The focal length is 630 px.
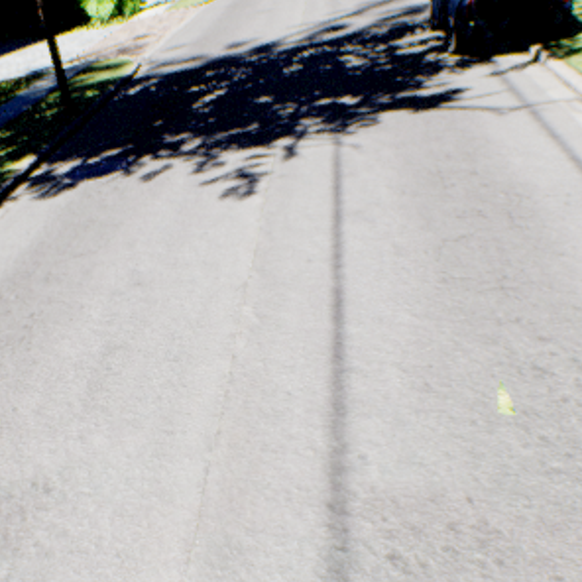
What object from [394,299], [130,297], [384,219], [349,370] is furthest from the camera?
[384,219]

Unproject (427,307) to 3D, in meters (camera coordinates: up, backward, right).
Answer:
(-0.19, -5.81, 1.12)

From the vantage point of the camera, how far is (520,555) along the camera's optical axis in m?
3.50

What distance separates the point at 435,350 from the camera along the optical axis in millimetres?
5232

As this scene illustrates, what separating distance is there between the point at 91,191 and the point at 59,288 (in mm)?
3242

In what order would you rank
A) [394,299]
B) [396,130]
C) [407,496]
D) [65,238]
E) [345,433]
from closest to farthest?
[407,496] → [345,433] → [394,299] → [65,238] → [396,130]

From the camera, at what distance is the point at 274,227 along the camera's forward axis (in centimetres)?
770

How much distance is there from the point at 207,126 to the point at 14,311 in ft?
21.6

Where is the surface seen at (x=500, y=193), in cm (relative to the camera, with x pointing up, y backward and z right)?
(101, -785, 223)

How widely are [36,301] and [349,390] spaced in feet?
12.3

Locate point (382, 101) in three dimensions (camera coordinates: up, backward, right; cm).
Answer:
(315, -1194, 142)

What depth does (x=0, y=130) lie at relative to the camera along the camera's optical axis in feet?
45.5

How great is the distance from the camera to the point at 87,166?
10.9 meters

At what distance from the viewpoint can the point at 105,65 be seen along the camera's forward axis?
19478 mm

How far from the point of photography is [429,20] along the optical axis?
668 inches

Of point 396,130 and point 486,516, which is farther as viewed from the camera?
point 396,130

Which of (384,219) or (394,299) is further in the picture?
(384,219)

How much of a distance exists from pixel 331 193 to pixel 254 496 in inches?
204

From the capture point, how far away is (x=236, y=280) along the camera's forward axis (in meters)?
6.60

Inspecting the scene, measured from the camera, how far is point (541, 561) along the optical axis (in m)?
3.46

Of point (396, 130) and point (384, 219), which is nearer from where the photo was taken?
point (384, 219)

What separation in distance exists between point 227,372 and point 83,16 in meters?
31.7

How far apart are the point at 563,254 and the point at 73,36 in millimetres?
27870
